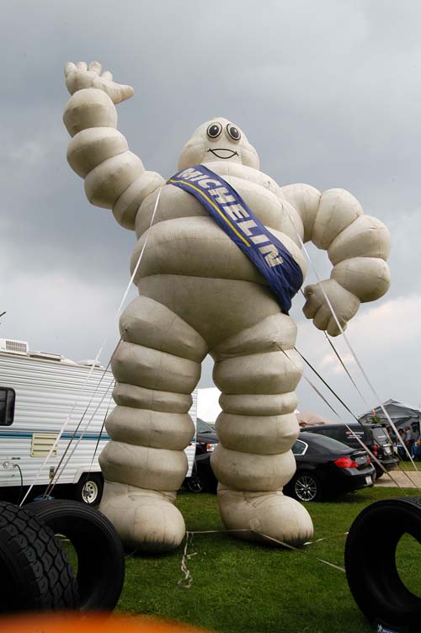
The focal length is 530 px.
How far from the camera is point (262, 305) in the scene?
192 inches

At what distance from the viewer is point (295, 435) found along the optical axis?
4.91m

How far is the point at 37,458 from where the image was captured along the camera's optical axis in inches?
322

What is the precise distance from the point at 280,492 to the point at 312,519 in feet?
6.32

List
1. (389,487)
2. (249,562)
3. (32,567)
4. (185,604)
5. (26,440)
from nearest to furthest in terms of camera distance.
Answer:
(32,567)
(185,604)
(249,562)
(26,440)
(389,487)

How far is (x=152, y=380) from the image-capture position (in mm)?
4629

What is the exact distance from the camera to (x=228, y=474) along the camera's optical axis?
488 centimetres

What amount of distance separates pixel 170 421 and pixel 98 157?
2.72 m

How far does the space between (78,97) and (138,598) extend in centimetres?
454

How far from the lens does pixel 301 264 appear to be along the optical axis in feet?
17.1

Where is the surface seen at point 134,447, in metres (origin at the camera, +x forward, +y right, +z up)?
(4.57, -0.66, -1.13)

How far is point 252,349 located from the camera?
489cm

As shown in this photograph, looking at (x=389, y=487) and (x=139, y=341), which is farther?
(x=389, y=487)

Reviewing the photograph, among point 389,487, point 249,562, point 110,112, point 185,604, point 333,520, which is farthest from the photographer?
point 389,487

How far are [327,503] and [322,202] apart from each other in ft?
16.9

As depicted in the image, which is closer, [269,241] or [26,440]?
[269,241]

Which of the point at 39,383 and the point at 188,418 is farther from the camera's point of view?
the point at 39,383

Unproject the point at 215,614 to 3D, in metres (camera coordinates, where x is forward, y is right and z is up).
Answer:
(3.14, 0.03, -1.77)

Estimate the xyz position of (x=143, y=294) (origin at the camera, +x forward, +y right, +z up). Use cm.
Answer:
(502, -64, 21)

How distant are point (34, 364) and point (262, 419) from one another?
4.74m

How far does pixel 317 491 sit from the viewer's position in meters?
8.85

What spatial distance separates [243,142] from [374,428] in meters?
8.04

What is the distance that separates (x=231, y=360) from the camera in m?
4.97
